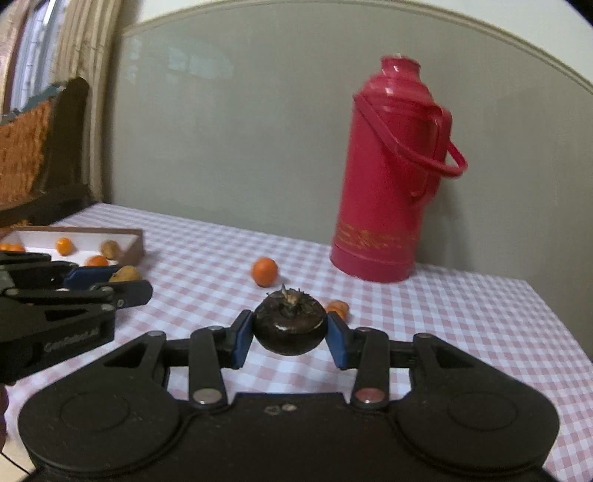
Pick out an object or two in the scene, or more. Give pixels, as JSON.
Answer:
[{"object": "white tray", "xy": [129, 244]}]

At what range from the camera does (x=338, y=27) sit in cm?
41.5

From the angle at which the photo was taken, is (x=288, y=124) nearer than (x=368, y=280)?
No

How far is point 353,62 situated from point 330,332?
1.722 ft

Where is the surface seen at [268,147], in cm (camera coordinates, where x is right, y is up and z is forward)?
(-4.8, 21.8, 54.5)

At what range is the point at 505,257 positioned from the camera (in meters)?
0.48

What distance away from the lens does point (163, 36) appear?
0.50 meters

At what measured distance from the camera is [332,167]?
1.726 ft

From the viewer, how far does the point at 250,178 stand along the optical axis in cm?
57.8

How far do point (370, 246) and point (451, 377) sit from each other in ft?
1.19

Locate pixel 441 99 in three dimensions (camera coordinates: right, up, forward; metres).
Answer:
(0.291, 0.297, 0.418)

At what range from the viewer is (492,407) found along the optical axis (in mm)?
43

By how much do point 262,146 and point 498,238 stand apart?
55.0 centimetres

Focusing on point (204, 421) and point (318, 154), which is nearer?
point (204, 421)

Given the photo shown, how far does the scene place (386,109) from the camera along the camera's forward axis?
0.33 metres

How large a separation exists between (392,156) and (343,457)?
1.235 feet

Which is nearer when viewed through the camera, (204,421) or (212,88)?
(204,421)

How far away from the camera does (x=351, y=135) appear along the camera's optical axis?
0.40 meters
